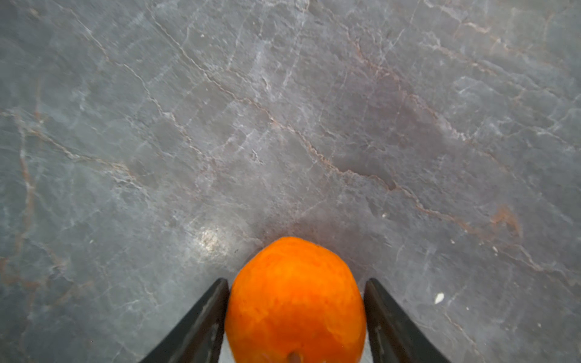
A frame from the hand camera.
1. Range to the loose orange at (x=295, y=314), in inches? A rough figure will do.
3in
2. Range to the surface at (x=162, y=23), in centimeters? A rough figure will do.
12cm
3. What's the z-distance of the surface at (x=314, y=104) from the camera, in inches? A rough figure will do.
5in
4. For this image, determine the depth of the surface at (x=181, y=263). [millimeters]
115mm
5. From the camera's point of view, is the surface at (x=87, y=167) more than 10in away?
no
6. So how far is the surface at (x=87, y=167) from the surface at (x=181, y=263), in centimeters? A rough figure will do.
8cm
